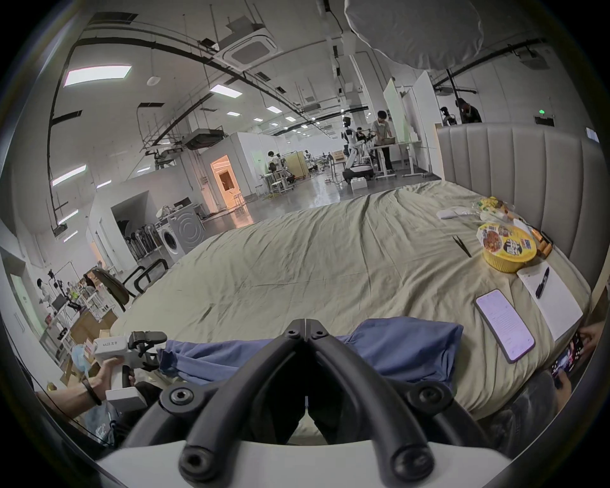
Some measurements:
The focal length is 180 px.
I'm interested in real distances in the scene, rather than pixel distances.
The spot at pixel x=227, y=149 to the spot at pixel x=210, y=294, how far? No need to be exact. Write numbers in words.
Twenty-five feet.
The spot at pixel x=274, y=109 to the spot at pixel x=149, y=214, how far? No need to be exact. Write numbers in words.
Twenty-two feet.
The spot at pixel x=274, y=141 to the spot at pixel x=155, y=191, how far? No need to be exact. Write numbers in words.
Eighteen feet.
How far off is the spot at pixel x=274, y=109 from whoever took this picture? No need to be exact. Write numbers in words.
Twenty feet.
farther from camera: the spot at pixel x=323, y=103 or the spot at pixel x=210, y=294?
The spot at pixel x=323, y=103.
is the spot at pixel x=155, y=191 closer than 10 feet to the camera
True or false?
False.
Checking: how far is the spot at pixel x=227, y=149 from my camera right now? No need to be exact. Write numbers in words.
Twenty-one feet.
